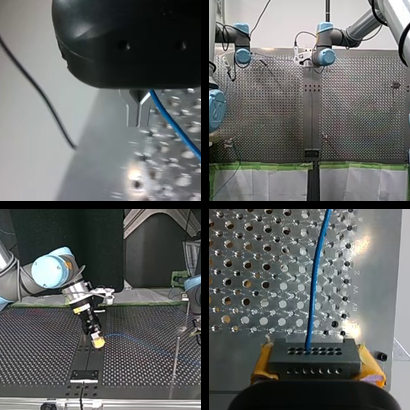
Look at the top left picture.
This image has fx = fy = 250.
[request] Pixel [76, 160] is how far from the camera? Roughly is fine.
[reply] About 21 centimetres.
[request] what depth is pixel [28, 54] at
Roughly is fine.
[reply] About 31 centimetres.
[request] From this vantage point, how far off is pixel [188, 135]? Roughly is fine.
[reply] About 19 centimetres.
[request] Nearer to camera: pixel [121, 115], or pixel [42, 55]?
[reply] Pixel [121, 115].
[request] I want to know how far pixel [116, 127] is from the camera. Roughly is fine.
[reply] About 21 centimetres.
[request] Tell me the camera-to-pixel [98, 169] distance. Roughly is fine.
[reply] About 20 centimetres.
